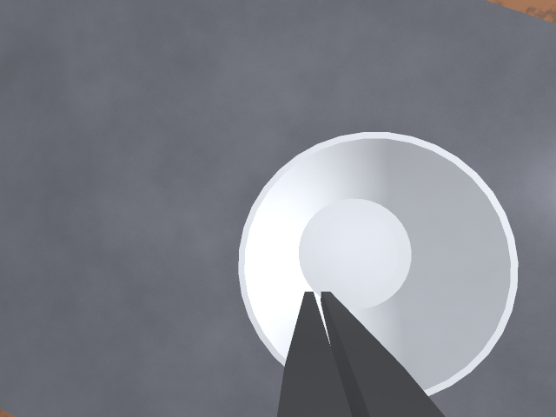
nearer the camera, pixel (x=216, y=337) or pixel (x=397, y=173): Pixel (x=397, y=173)
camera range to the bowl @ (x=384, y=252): 13.7 cm
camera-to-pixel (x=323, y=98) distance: 14.4 cm
